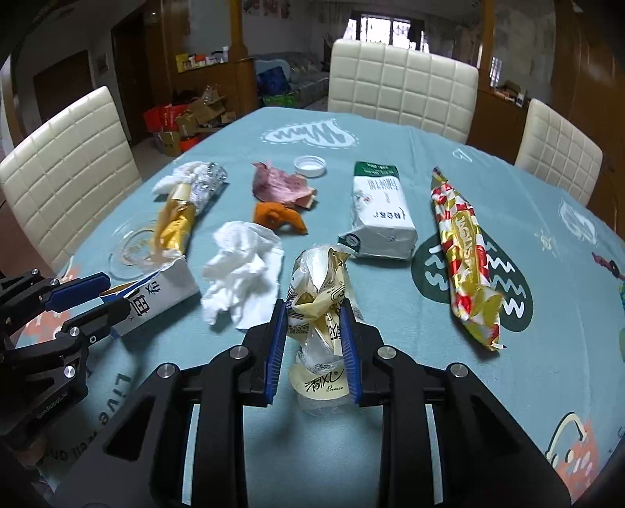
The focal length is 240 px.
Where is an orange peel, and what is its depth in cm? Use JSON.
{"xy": [279, 217], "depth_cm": 21.6}
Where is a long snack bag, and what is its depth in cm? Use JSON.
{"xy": [467, 258], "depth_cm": 17.5}
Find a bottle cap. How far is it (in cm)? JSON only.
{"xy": [311, 166], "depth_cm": 29.3}
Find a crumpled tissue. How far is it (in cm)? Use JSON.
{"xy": [244, 270], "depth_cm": 16.0}
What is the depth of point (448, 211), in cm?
21.2
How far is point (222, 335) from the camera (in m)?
0.153
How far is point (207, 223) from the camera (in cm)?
23.1
